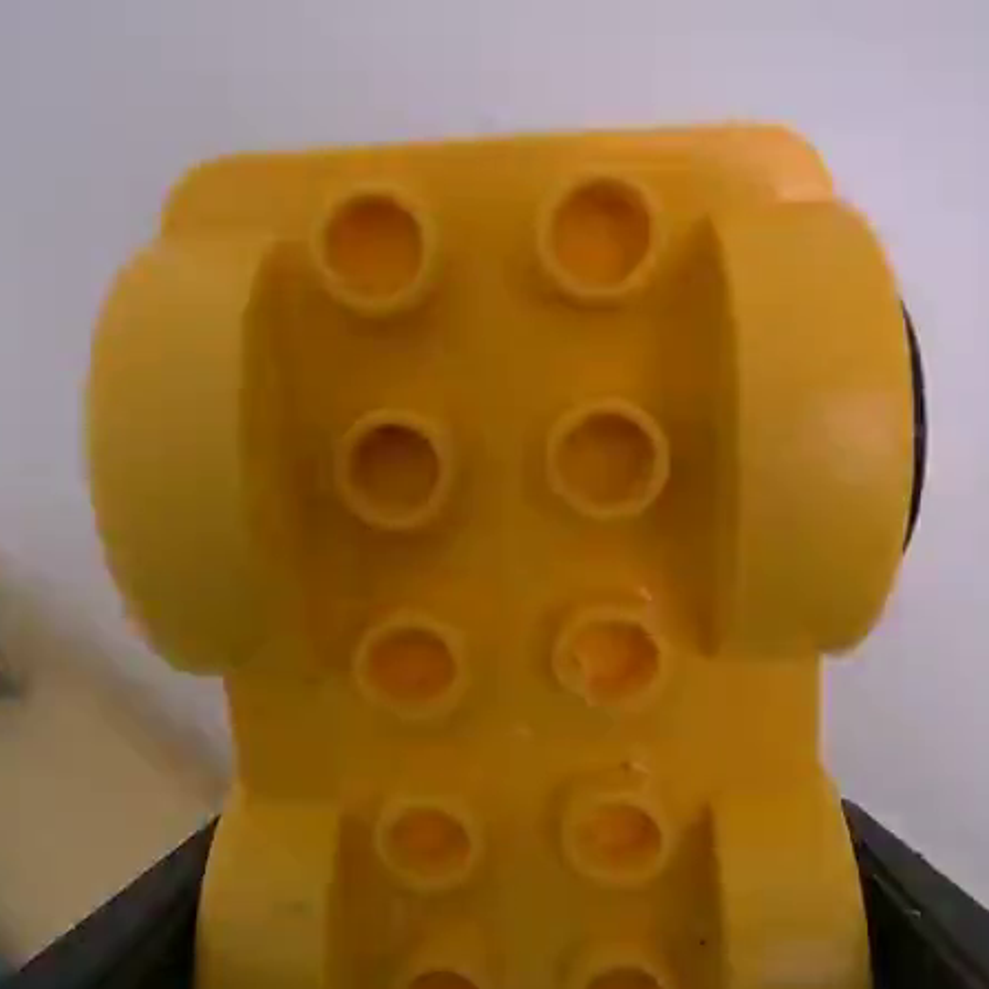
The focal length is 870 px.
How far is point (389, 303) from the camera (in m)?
0.07
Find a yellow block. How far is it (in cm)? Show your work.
Position in the image: (508, 506)
Edge pixels: (122, 591), (888, 591)
Apparent span = 888 - 122 = 766 px
Physical span ≈ 5.7 cm
Depth = focal length · physical span / apparent span = 870 · 5.7 / 766 = 6.5 cm
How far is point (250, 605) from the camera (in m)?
0.07
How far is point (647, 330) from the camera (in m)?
0.07
